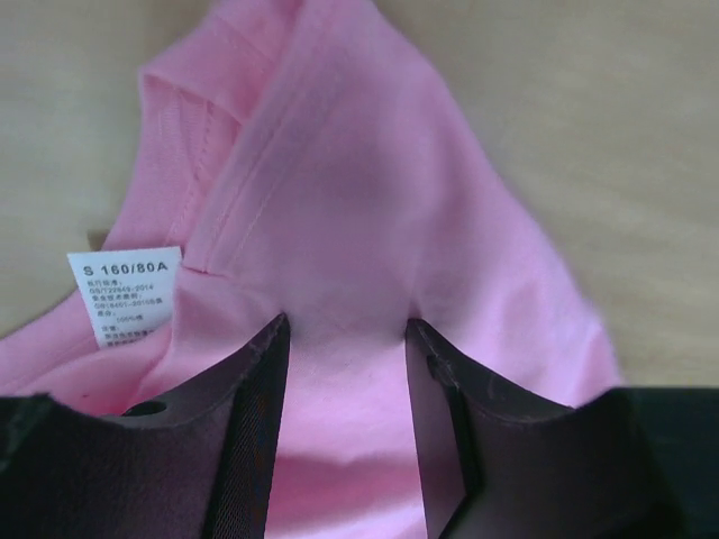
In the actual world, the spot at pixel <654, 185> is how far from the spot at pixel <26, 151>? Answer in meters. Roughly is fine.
Estimated: 0.19 m.

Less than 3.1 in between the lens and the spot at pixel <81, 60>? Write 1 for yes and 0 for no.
0

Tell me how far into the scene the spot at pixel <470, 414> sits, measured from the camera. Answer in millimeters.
Maybe 69 mm.

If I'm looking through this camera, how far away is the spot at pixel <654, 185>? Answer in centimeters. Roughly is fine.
About 15 cm from the camera.

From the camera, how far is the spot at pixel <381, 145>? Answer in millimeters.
124 mm from the camera.

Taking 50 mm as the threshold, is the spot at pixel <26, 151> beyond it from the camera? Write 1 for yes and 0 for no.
1

